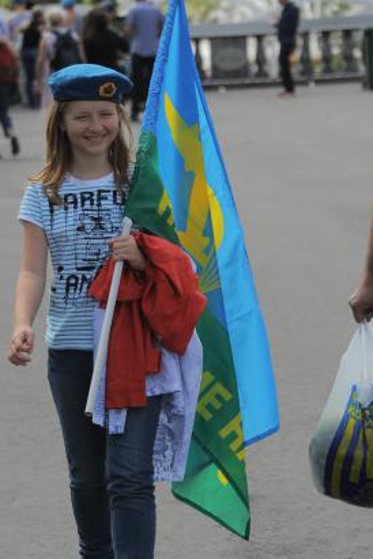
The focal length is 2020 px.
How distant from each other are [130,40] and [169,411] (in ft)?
75.1

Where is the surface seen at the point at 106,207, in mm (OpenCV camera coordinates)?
(-196, -177, 4949)

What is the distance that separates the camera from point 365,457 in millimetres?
5018

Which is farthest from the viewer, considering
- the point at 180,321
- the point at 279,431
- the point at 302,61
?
the point at 302,61

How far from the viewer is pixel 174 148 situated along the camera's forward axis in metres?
5.11

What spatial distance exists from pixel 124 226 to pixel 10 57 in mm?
15718

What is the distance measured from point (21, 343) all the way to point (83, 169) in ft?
1.56

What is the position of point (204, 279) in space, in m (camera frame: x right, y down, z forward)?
(0.05, 0.00, 5.11)

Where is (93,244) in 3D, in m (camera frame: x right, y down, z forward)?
(-0.23, -0.09, 4.94)

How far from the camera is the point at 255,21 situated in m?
38.6

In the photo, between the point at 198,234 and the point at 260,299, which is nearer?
the point at 198,234

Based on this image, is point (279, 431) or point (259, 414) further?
point (279, 431)

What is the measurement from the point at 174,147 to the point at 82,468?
844 millimetres

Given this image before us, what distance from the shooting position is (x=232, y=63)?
3822cm

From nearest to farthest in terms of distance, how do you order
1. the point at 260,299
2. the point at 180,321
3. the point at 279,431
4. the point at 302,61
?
the point at 180,321 → the point at 279,431 → the point at 260,299 → the point at 302,61

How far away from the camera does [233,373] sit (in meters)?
5.09

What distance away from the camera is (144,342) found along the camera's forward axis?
15.8 feet

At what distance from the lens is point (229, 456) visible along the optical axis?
508cm

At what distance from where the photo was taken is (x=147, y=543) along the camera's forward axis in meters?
4.86

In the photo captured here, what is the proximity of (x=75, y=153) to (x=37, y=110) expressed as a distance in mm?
26137

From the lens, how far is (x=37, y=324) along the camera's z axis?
10.3m

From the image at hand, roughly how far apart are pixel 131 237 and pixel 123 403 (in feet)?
1.30

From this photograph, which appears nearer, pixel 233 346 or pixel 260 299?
pixel 233 346
